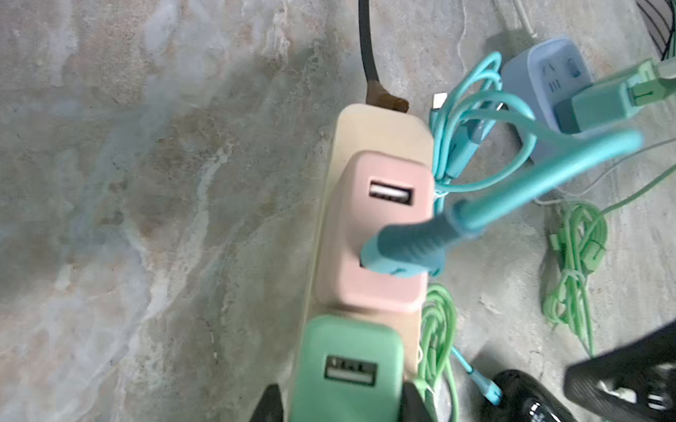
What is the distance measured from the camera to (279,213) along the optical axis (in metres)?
0.203

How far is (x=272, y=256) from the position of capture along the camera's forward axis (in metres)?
0.199

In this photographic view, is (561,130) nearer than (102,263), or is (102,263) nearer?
(102,263)

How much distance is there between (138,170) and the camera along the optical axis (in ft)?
0.573

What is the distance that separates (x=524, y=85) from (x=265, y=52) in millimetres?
210

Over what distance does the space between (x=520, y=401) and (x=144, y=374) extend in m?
0.231

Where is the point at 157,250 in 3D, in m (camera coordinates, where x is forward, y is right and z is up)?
(0.174, -0.090, -0.018)

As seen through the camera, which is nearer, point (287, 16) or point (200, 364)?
point (200, 364)

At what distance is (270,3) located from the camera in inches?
8.54

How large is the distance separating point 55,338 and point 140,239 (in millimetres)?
50

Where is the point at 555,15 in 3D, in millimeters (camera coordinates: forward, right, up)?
(361, 230, 195)

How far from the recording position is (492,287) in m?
0.273

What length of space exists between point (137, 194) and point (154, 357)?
0.243ft

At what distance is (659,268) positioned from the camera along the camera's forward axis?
1.283 feet

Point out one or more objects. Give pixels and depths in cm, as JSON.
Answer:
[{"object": "pink adapter", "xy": [379, 231], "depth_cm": 8.3}]

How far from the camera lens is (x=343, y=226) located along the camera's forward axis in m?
0.091

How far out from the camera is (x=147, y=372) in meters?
0.167

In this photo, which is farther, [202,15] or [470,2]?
[470,2]
